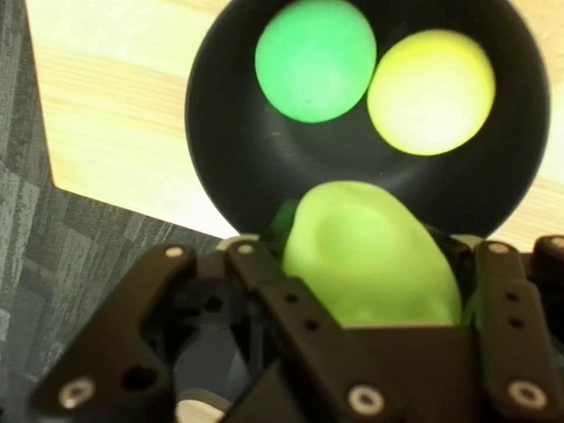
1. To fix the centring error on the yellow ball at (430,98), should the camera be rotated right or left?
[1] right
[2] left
[1] right
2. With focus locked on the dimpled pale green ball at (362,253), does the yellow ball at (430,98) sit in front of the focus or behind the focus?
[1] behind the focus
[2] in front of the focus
[1] behind the focus
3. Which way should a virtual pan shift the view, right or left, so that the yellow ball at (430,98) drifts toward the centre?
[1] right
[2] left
[1] right
